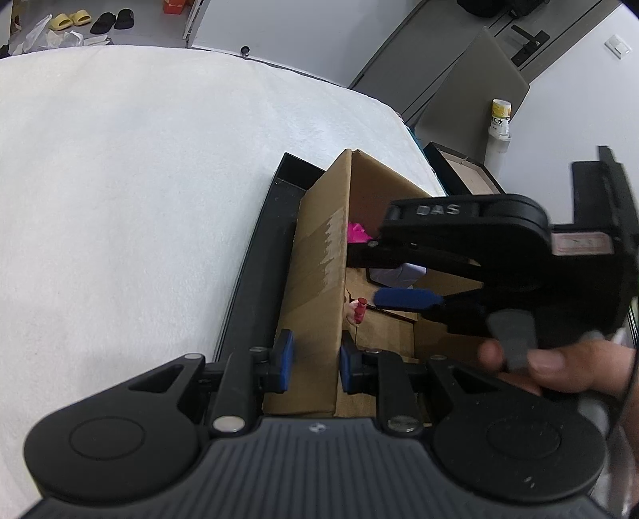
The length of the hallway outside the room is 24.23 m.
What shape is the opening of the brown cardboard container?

The opening is rectangular.

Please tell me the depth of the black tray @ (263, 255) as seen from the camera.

243 mm

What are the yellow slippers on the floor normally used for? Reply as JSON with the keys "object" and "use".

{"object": "yellow slippers", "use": "wearing on the feet"}

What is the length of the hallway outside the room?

The hallway outside the room is 24.23 m long.

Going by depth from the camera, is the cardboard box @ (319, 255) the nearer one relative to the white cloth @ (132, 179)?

yes

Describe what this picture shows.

A black gripper with blue-tipped fingers is at an open cardboard box on a white-covered surface, while a hand holds another black device at the right.

